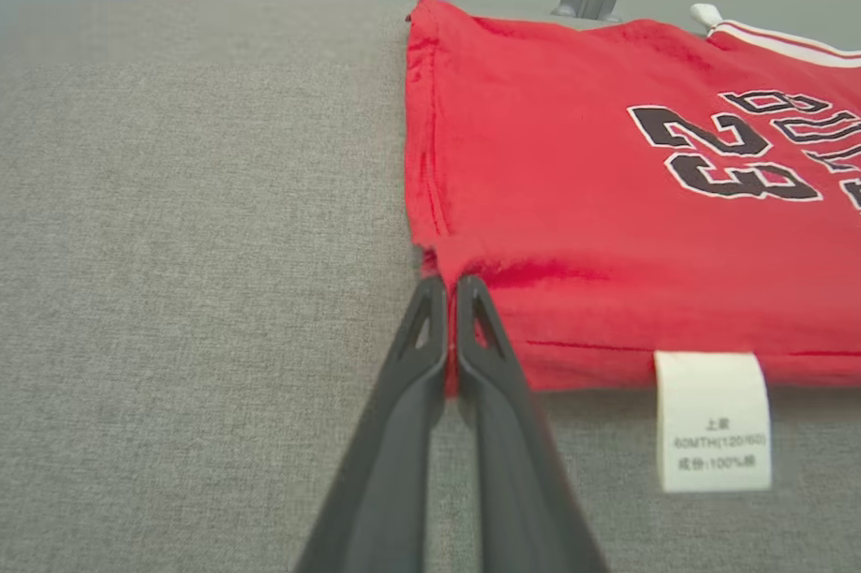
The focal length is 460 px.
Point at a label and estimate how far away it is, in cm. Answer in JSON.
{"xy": [714, 409], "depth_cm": 10.6}
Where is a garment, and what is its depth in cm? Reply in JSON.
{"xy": [697, 194], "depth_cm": 23.9}
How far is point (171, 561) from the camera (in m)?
0.148
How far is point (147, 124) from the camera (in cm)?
25.0
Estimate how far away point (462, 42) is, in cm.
29.8
